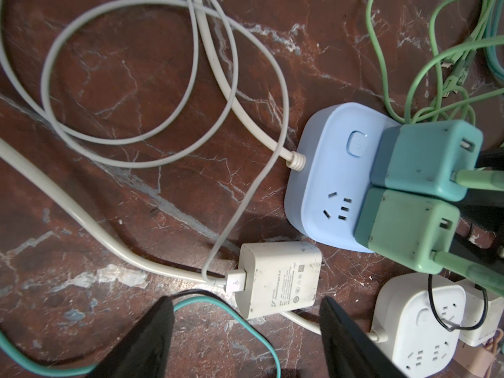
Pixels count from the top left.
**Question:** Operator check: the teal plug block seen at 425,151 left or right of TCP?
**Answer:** Right.

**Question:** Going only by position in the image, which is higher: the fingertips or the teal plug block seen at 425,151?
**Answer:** The teal plug block seen at 425,151.

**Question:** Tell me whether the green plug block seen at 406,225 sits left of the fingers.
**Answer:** No.

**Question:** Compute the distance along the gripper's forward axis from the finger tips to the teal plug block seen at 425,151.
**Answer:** Roughly 5.9 centimetres.

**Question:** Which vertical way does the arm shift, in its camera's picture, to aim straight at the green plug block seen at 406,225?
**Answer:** Up.

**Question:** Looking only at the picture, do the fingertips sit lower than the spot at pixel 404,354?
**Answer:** No.

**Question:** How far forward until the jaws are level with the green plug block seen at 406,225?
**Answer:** Roughly 4.4 centimetres.

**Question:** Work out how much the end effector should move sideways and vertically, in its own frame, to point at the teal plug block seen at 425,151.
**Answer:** Right: 10.7 centimetres and up: 4.9 centimetres.

